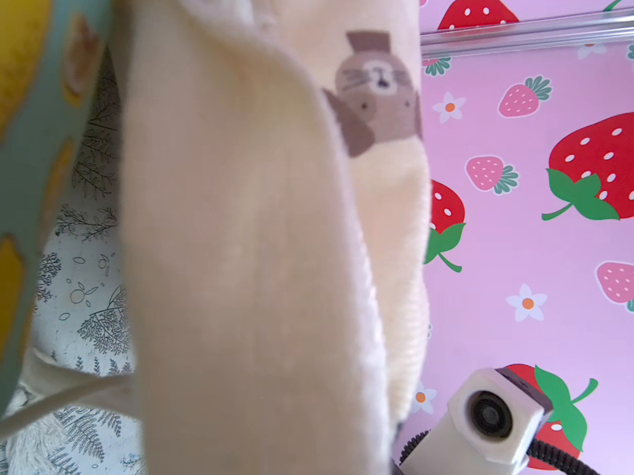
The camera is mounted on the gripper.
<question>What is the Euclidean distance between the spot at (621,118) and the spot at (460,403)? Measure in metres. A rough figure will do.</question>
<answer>approx 0.68 metres</answer>
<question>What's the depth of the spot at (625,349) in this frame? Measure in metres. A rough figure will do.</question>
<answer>0.54 metres.</answer>
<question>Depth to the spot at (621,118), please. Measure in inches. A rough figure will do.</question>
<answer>Roughly 23 inches from the viewpoint.</answer>
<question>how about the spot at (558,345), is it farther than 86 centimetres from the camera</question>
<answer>no</answer>
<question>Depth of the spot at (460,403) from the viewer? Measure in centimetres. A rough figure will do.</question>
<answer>I'd say 16 centimetres.</answer>
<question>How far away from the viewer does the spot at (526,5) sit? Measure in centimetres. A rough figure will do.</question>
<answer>Around 60 centimetres.</answer>
